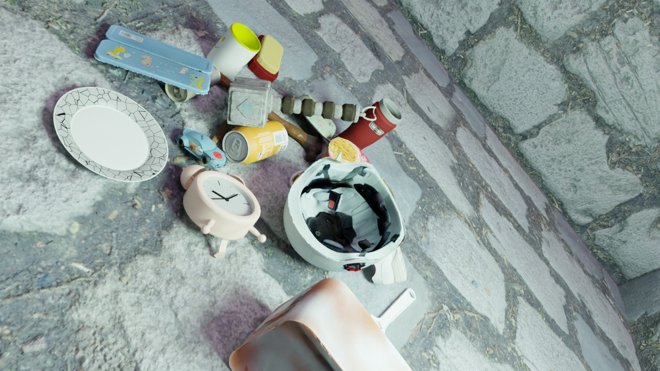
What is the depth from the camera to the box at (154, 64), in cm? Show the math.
Edge pixels: (101, 40), (211, 77)
True size across the line of sight: about 22.5 cm
Apparent size = sqrt((211 - 101)^2 + (77 - 40)^2) = 116 px
Focal length: about 470 px
Depth = focal length * true size / apparent size = 470 * 22.5 / 116 = 91.2 cm
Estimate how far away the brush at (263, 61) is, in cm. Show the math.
Edge pixels: (275, 39), (259, 78)
True size across the line of sight: about 11.5 cm
Apparent size = sqrt((275 - 259)^2 + (78 - 39)^2) = 42 px
Depth = focal length * true size / apparent size = 470 * 11.5 / 42 = 128.7 cm
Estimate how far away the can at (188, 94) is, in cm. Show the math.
Edge pixels: (166, 94), (221, 75)
True size across the line of sight: about 12.2 cm
Apparent size = sqrt((221 - 166)^2 + (94 - 75)^2) = 58 px
Depth = focal length * true size / apparent size = 470 * 12.2 / 58 = 98.9 cm
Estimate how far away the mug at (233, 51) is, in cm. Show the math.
Edge pixels: (251, 30), (218, 69)
True size across the line of sight: about 12.1 cm
Apparent size = sqrt((251 - 218)^2 + (69 - 30)^2) = 51 px
Depth = focal length * true size / apparent size = 470 * 12.1 / 51 = 111.5 cm
